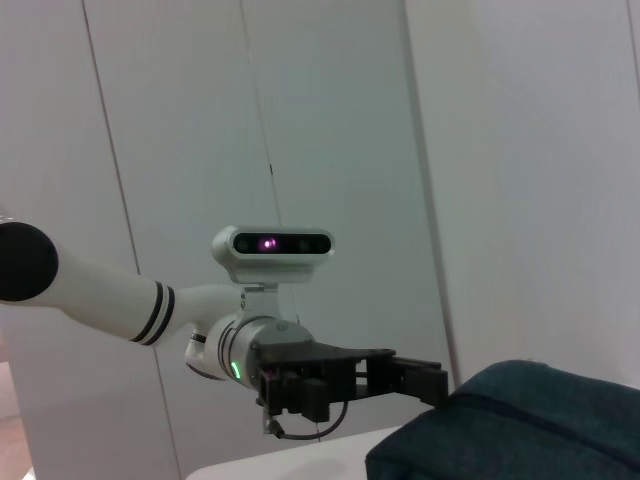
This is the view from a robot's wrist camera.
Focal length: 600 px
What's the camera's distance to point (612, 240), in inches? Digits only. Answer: 28.9
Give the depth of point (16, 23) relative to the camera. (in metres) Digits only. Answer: 1.449
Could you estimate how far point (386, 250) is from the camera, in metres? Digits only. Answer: 1.509
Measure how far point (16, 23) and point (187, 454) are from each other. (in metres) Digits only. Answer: 1.136
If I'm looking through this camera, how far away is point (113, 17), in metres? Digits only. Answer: 1.463
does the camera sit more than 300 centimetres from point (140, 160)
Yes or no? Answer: no
